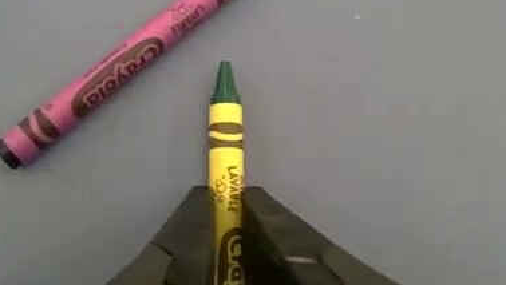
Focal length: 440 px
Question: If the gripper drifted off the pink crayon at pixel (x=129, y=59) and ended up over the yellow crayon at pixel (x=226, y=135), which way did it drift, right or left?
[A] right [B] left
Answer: [A]

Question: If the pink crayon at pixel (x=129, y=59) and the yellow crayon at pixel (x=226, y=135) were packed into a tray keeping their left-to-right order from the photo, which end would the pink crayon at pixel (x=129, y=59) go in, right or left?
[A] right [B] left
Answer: [B]

